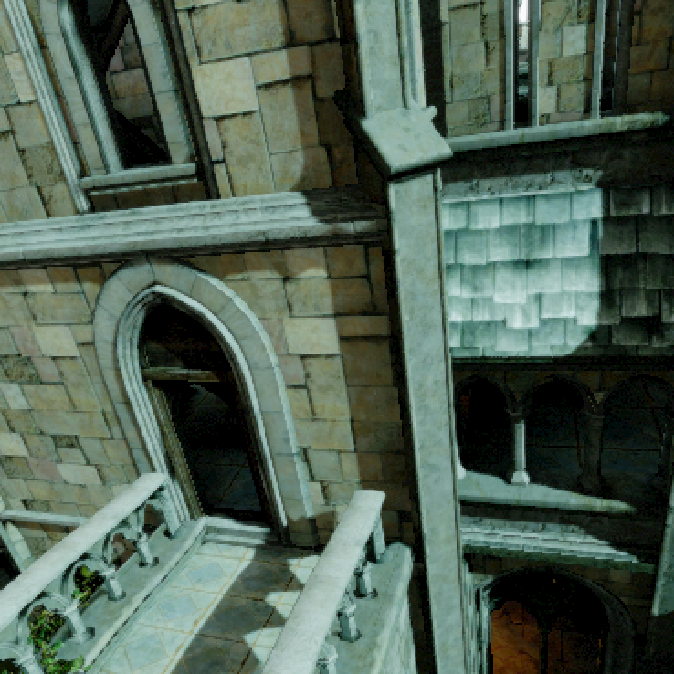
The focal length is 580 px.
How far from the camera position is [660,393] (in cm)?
1178

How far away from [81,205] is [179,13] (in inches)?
96.5

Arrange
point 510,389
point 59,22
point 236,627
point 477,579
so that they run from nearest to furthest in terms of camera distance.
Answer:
point 59,22 → point 236,627 → point 510,389 → point 477,579

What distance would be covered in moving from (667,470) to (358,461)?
13.7 feet

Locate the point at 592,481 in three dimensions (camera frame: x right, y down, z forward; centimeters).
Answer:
(355, 205, 818)

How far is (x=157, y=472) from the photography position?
26.6 ft

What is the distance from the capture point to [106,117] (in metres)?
6.53

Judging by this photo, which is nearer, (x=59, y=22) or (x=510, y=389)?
(x=59, y=22)

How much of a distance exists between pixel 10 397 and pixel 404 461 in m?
5.90

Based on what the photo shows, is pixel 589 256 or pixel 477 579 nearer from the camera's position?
pixel 589 256

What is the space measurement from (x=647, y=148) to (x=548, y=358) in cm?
273

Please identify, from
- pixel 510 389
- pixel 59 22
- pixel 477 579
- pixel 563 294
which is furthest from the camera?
pixel 477 579

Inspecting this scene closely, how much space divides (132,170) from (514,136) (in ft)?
15.0

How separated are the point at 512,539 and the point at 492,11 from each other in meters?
7.03

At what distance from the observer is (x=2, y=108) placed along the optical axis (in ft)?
21.7

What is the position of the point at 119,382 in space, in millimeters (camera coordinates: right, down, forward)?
(-2904, 635, 7627)

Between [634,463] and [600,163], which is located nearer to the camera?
[600,163]

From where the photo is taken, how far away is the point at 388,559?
24.0 feet

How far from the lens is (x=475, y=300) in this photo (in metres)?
7.64

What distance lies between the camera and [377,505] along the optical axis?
6.65m

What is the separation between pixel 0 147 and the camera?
6.83m

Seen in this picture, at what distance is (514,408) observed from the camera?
800 cm

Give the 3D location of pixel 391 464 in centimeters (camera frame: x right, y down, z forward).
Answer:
(66, 159, 708)
